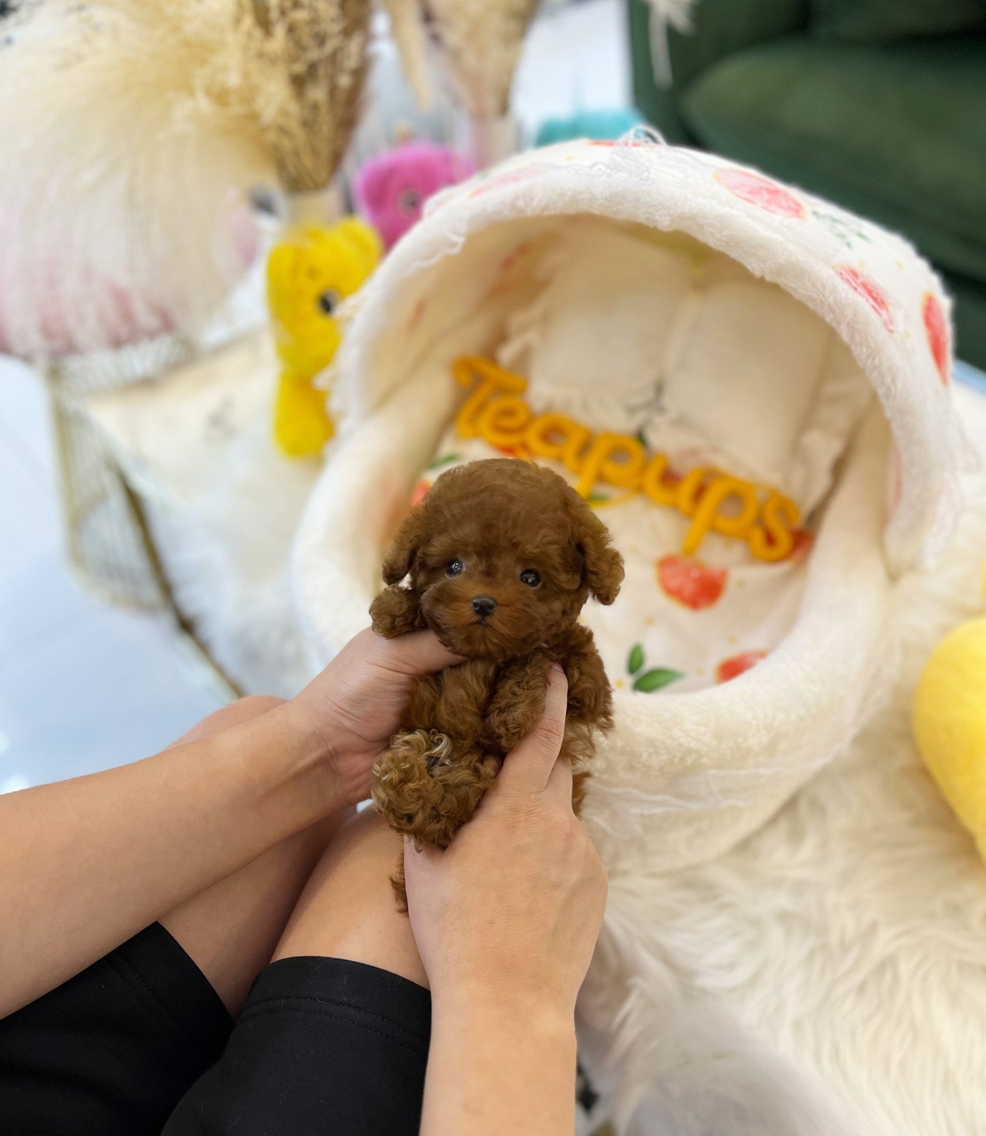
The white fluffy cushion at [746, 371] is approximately 159 millimeters in width.
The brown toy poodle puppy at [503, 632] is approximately 123 millimeters in width.
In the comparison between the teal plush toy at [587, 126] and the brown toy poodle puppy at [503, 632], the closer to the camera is the brown toy poodle puppy.
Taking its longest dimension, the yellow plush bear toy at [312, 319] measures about 207 millimeters.
